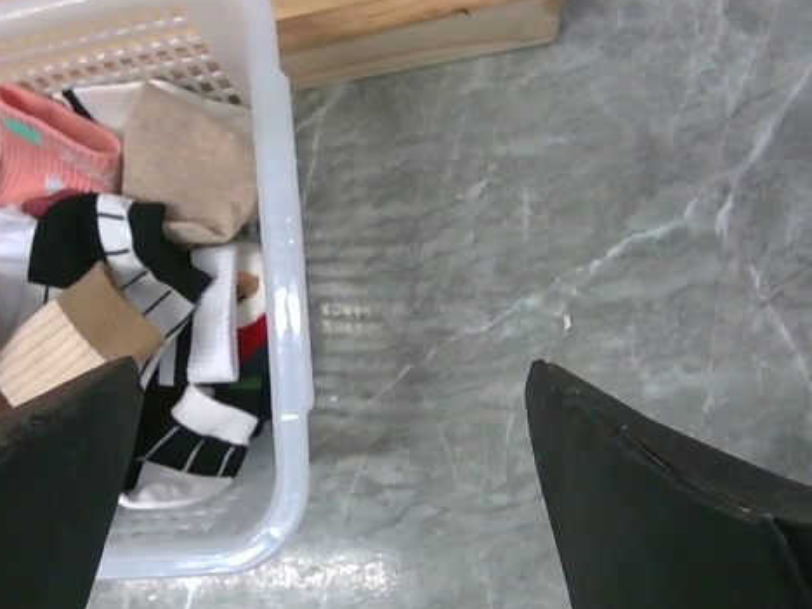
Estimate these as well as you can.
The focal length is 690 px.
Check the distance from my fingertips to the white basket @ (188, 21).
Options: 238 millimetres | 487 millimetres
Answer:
238 millimetres
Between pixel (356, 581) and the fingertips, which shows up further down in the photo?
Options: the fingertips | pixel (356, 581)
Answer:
pixel (356, 581)
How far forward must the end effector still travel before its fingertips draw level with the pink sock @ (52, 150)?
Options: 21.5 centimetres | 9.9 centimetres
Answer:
21.5 centimetres
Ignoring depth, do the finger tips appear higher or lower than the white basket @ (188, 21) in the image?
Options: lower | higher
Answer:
lower
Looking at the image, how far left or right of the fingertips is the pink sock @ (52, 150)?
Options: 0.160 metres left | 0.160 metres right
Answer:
0.160 metres left
